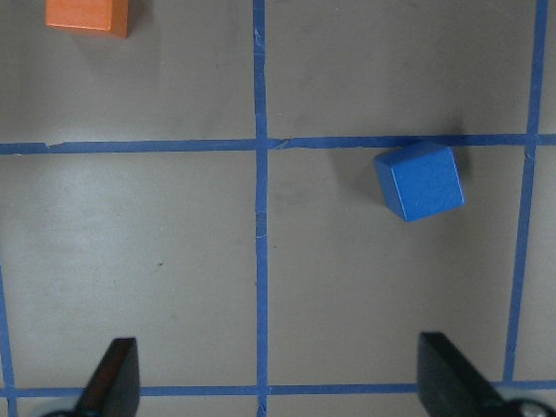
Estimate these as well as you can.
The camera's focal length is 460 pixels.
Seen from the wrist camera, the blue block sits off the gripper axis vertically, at four centimetres up.
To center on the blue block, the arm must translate right.
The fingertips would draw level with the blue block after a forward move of twenty centimetres.
